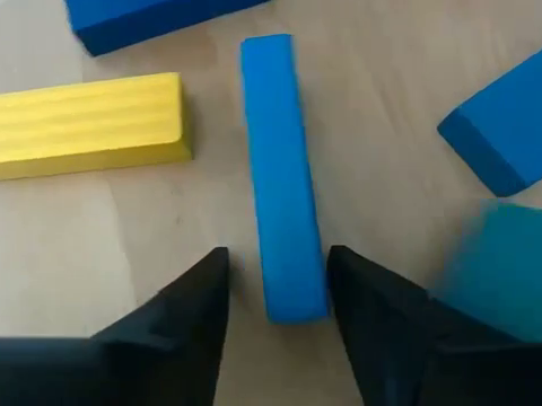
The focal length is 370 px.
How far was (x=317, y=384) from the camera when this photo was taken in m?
0.10

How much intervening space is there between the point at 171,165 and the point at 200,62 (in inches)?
1.33

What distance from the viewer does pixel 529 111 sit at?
0.10 m

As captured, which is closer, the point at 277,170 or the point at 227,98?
the point at 277,170

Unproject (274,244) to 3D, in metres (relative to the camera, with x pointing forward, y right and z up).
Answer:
(0.085, 0.001, -0.010)

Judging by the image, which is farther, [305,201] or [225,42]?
[225,42]

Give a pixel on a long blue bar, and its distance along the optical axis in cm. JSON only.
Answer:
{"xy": [281, 181], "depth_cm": 8.8}

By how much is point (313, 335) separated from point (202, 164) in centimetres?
5.7

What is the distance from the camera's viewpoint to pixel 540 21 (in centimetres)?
11.6

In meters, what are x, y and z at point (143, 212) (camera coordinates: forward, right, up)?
(0.104, -0.037, -0.003)

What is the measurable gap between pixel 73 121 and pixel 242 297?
6.7 centimetres

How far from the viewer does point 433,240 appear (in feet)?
0.34

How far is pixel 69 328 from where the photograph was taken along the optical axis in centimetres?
9.7

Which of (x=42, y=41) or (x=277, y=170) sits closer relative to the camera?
(x=277, y=170)

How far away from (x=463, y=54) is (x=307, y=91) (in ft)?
0.16

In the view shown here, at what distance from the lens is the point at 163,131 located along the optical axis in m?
0.10

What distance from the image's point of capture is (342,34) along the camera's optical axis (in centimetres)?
11.2

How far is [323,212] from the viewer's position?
4.06 inches

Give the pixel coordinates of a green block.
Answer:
(522, 265)
